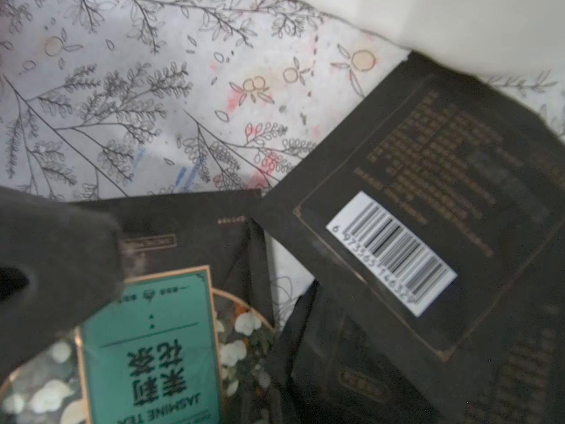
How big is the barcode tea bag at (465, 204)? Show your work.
Actual size ≈ 8.2 cm
Opposite edges: (351, 317), (545, 126)
Apparent size = sqrt((545 - 351)^2 + (317 - 126)^2) = 272 px
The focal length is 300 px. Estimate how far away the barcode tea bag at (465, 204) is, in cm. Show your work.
Distance = focal length * actual size / apparent size = 300 * 8.2 / 272 = 9.0 cm
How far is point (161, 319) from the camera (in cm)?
8.5
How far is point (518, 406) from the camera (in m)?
0.080
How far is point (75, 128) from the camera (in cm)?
12.7
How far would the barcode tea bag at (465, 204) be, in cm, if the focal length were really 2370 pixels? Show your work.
Distance = focal length * actual size / apparent size = 2370 * 8.2 / 272 = 71.4 cm
